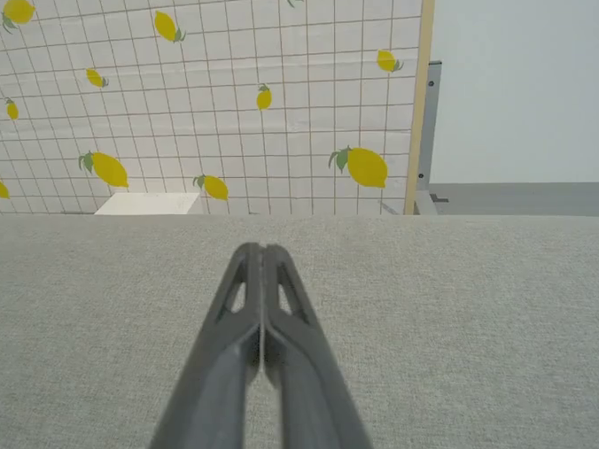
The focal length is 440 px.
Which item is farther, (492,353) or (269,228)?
(269,228)

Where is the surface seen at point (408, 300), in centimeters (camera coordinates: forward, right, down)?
(31.8, 7.5, 5.3)

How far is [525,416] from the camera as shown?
0.24 m

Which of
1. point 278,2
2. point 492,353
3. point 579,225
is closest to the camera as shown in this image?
point 492,353

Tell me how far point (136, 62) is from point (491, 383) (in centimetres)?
83.9

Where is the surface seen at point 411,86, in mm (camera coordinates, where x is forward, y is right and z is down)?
(824, 202, -252)

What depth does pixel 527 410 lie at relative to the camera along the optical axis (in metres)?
0.24

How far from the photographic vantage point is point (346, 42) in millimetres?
797

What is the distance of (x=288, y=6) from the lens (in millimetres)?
774

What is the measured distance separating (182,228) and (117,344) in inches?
6.47

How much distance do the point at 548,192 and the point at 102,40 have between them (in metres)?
1.05

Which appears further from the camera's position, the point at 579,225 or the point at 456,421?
the point at 579,225

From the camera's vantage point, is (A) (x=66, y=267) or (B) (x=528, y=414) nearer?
(B) (x=528, y=414)

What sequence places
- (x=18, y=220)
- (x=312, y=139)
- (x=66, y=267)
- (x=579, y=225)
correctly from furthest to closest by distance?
(x=312, y=139), (x=18, y=220), (x=579, y=225), (x=66, y=267)

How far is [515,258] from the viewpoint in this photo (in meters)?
0.36

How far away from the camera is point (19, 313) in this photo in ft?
1.02

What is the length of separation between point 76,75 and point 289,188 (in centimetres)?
51.2

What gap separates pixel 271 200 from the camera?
97.5 centimetres

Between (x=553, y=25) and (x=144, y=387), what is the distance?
1015 millimetres

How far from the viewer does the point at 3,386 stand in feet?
0.83

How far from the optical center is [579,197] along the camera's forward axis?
3.573 feet

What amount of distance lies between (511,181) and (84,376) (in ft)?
3.48

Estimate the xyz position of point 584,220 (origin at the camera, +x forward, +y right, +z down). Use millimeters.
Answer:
(423, 254, -4)
